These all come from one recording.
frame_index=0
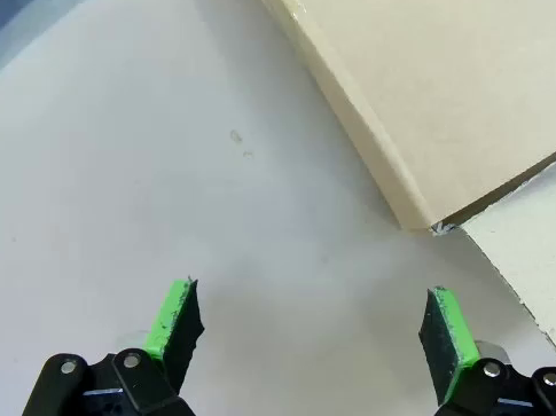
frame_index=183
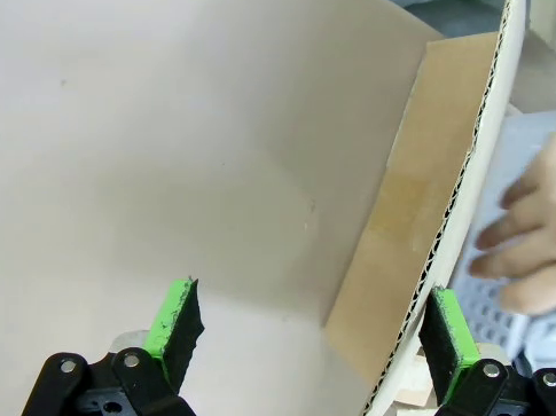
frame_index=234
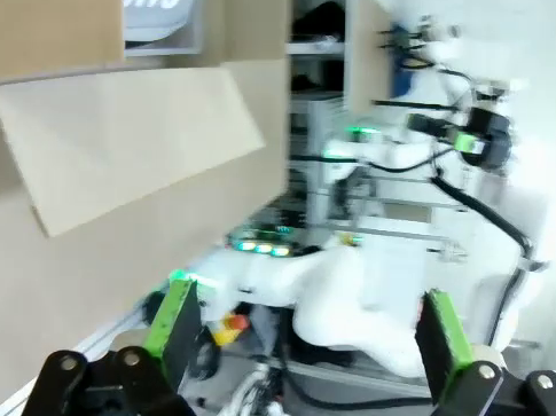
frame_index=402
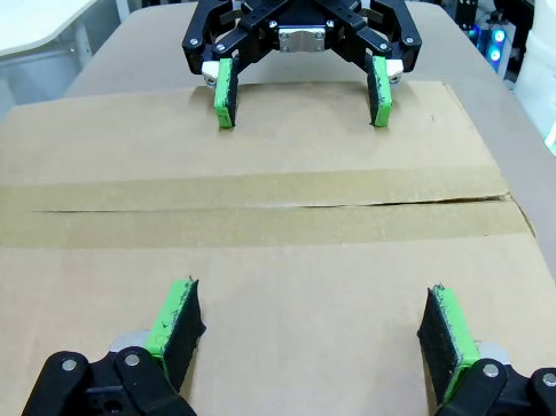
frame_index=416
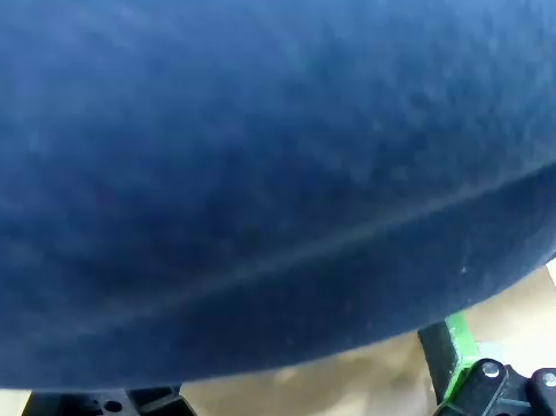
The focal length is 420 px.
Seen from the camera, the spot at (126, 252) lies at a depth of 59 mm.
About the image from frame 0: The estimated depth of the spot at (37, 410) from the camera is 78 mm.
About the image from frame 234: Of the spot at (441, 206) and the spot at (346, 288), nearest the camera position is the spot at (346, 288).
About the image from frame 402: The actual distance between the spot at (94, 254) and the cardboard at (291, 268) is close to 92 mm.
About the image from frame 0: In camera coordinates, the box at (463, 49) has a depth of 131 mm.
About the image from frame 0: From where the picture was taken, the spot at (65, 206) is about 270 mm away.
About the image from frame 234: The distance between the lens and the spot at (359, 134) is 2279 mm.
